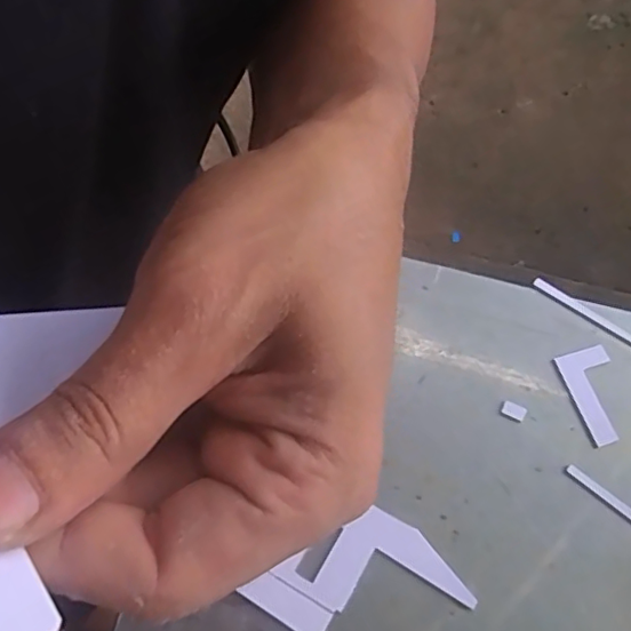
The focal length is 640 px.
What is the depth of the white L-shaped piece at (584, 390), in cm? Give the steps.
Edge pixels: (574, 351), (616, 441)
True span: about 8.6 cm
Span in the image = sqrt((616 - 574)^2 + (441 - 351)^2) = 99 px
Distance from the camera = focal length * true span / span in the image = 640 * 8.6 / 99 = 55.6 cm
